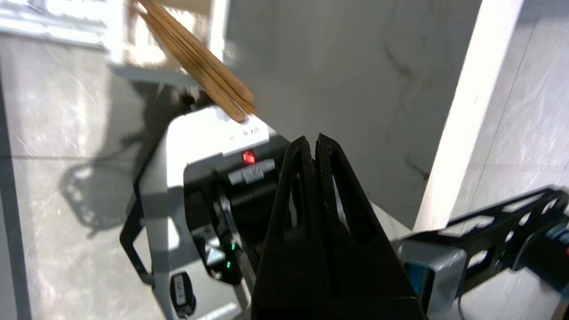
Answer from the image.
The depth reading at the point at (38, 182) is 0.762 m.
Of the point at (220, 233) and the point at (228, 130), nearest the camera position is the point at (228, 130).
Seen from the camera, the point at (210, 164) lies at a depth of 0.652 m.
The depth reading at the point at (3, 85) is 0.662 m.
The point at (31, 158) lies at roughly 0.737 m from the camera.
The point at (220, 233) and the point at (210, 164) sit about 0.189 m from each other.
